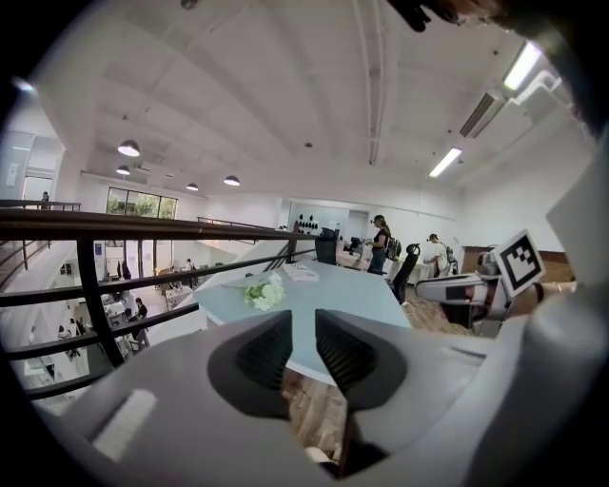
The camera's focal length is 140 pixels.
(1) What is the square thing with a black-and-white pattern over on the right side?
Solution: It is a printed fiducial marker on a white square.
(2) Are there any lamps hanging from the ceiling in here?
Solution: Yes, there are.
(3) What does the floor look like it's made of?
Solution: Wood, or wood-look planks.
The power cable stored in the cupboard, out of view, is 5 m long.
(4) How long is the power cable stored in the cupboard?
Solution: 5 m
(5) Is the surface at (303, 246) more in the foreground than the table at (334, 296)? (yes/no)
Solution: No.
